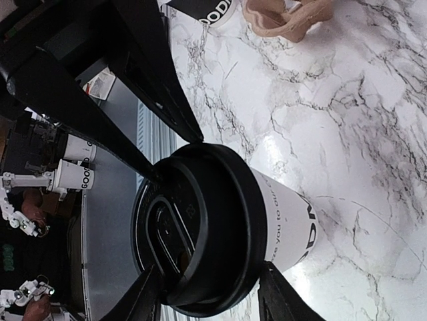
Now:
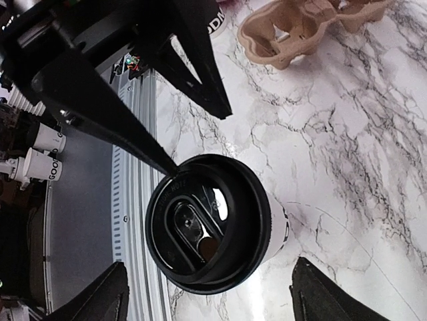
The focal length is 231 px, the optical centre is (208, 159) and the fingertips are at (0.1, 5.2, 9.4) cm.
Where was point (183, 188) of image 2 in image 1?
[163, 188]
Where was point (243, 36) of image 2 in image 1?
[249, 11]
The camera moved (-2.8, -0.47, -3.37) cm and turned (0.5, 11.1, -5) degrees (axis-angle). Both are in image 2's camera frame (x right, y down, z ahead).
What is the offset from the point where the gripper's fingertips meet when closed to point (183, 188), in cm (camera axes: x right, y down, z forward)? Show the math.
Match in image 1: (163, 188)
Lens distortion: small
With the camera's turn undone = (163, 188) rotated by (-0.5, -11.1, 5) degrees = (111, 186)
Parallax in x = 111 - 183 = -72 px
Pixels from centre = 111 - 208 = -97 px
Depth = (focal length × move right - pixels from centre × move ahead) / parallax = (231 × (-2.8) - (-97) × (-3.37)) / (-72) = (-646.8 - 326.89) / (-72) = -973.69 / (-72) = 13.5 cm
Right of the camera = (x - centre x) × depth / focal length = (183 - 208) × 13.5 / 231 = -1.5 cm
Down from the camera = (y - centre y) × depth / focal length = (188 - 159) × 13.5 / 231 = 1.7 cm
From the fingertips = (right, down, depth) - fingertips = (-1.5, 1.7, 13.5) - (0.1, 5.2, 9.4) = (-1.6, -3.5, 4.1) cm
Is that point where the fingertips would close? no
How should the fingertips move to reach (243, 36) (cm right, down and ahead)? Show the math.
Match in image 1: (249, 11)
Lens distortion: too large to triangulate
Estimated depth ≈ 25.9 cm
Right of the camera ≈ 4.5 cm
Down from the camera ≈ -15.3 cm
From the fingertips = (right, down, depth) - fingertips = (4.5, -15.3, 25.9) - (0.1, 5.2, 9.4) = (4.4, -20.5, 16.5) cm
Is that point where the fingertips would close? no
